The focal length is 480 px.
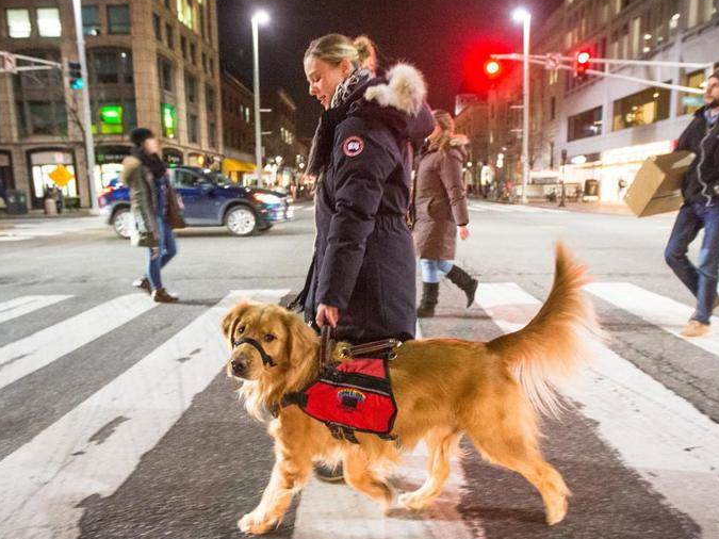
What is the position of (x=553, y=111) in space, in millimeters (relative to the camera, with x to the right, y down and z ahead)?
(21183, -17356, 52701)

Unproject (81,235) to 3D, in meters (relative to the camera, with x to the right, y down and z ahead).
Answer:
(-8.50, -1.04, 14.69)

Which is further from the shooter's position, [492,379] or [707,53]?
[707,53]

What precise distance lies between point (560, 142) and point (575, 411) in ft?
174

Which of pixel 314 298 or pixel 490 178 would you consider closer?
pixel 314 298

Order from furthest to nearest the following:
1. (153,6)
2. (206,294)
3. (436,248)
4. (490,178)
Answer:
(490,178), (153,6), (206,294), (436,248)

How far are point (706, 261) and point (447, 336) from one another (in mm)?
2348

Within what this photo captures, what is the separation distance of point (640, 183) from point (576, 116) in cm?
4744

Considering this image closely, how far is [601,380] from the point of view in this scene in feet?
11.3

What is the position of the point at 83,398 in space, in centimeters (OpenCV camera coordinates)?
(-189, 88, 332)

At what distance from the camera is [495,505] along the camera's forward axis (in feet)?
7.13

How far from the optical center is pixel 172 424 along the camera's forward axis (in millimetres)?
2919

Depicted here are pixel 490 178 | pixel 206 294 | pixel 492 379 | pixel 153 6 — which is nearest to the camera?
pixel 492 379

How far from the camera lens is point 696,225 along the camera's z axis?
4.43 meters

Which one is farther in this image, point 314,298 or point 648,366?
point 648,366

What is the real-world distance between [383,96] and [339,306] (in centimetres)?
85

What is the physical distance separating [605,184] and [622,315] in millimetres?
40643

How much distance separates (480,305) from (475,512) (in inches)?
144

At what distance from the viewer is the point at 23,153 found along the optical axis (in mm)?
36014

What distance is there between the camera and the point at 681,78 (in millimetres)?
30234

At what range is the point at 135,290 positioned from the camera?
6767mm

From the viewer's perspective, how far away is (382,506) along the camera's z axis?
7.12 feet

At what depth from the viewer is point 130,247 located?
11.4 metres
